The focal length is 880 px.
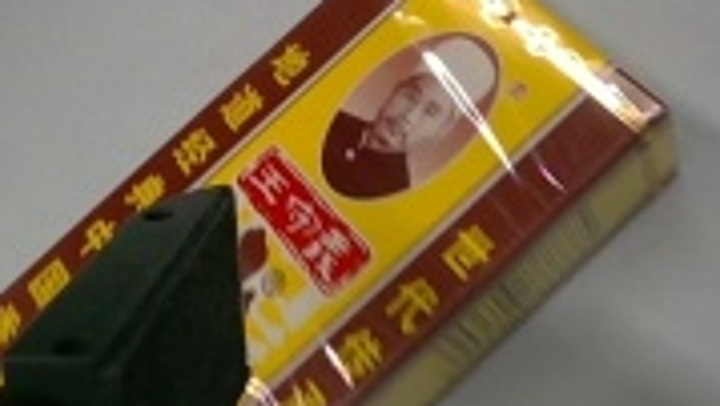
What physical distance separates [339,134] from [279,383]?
0.127 ft

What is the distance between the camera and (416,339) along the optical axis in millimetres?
123

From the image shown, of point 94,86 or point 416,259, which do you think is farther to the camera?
point 94,86

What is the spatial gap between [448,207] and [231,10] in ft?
0.277

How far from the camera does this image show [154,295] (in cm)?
7.4

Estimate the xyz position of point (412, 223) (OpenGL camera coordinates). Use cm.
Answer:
(0.8, -0.3, -12.8)

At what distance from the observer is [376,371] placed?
0.123m

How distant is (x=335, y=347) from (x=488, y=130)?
0.038m

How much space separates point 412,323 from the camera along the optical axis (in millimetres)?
123

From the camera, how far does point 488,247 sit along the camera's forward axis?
0.123 m

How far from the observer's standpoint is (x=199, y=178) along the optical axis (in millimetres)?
145

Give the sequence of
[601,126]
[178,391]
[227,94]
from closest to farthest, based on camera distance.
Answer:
[178,391]
[601,126]
[227,94]

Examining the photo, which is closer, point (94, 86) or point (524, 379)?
point (524, 379)

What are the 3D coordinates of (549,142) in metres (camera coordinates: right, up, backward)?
(0.027, 0.009, -0.124)

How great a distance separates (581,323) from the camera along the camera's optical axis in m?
0.139

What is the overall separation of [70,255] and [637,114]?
87 millimetres

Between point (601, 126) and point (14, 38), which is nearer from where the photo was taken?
point (601, 126)

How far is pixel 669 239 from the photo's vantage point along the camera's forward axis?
0.454 feet

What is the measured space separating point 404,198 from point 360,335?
2.1 centimetres

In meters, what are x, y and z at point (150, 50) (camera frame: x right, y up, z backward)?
(-0.044, 0.033, -0.192)

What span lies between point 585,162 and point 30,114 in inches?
5.10

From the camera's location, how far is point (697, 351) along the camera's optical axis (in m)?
0.131

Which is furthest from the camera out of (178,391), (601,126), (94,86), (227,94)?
(94,86)
